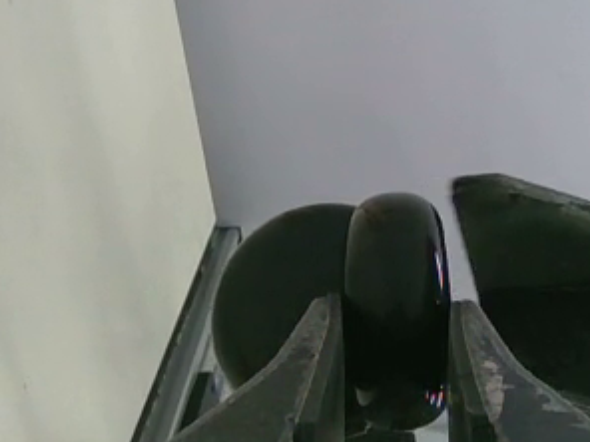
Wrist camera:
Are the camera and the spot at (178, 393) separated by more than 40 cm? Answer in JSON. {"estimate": true}
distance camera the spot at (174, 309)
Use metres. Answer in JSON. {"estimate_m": 0.577}
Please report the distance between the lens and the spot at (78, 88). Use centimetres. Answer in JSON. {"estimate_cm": 43.3}
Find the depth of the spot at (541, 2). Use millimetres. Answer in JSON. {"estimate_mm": 653}
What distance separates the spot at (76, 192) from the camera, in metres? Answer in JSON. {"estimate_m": 0.421}
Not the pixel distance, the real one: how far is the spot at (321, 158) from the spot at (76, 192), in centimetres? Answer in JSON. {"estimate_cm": 35.1}
